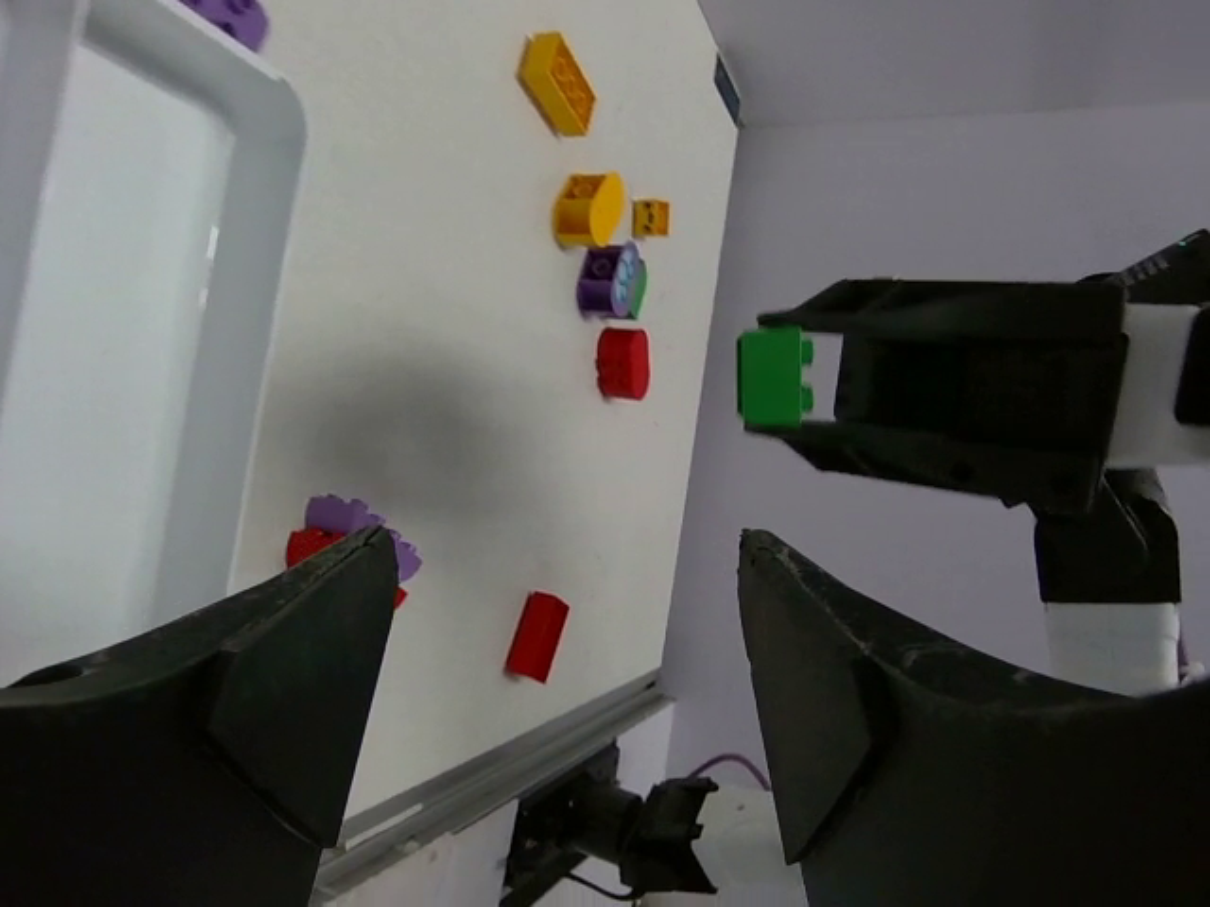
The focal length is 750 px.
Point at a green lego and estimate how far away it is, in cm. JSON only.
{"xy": [776, 354], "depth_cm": 25.5}
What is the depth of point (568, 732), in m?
0.687
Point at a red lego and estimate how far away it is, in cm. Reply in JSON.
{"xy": [539, 632], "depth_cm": 57.0}
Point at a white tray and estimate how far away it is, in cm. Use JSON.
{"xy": [154, 140], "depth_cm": 27.4}
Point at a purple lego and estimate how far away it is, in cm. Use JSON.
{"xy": [607, 288], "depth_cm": 57.6}
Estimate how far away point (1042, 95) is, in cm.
79.6
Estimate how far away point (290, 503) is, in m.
0.357
